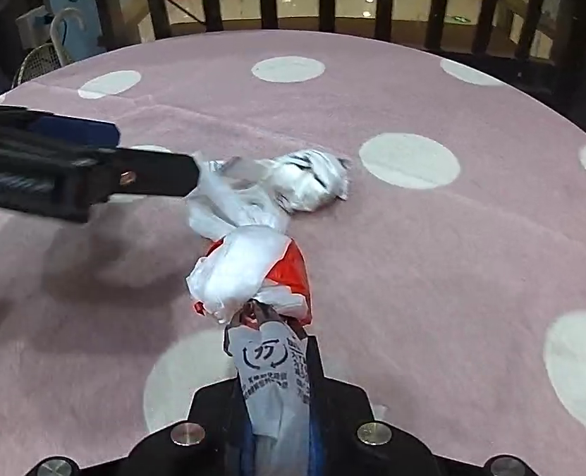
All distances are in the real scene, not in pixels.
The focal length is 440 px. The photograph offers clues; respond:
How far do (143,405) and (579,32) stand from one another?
49.11 inches

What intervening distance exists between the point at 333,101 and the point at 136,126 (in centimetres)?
16.7

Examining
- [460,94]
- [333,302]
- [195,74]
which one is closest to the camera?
[333,302]

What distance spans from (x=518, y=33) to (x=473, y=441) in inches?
46.35

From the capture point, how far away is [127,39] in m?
0.995

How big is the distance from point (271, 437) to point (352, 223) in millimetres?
160

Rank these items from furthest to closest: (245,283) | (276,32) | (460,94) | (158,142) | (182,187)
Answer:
(276,32)
(460,94)
(158,142)
(182,187)
(245,283)

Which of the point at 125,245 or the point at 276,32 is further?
the point at 276,32

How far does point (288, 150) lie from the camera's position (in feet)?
0.989

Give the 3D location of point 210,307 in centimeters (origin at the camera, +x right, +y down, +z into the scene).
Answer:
(-2.6, 2.2, 13.6)

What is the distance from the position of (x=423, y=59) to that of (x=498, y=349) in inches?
13.62

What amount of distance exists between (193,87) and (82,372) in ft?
0.947

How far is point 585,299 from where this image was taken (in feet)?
0.656

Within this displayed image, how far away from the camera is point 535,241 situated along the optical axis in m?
0.232

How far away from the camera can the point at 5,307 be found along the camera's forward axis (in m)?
0.206

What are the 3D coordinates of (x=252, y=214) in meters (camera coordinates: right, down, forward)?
(-0.016, -0.009, 0.170)

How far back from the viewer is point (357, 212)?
254 mm

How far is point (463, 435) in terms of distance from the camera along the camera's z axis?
156mm

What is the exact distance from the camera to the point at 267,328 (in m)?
0.124

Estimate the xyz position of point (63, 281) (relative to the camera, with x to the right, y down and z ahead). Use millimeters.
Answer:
(-129, 24, 220)

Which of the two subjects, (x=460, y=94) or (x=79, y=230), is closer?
(x=79, y=230)

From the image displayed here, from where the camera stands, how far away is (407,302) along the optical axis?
0.677ft

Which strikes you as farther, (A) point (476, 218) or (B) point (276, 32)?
(B) point (276, 32)
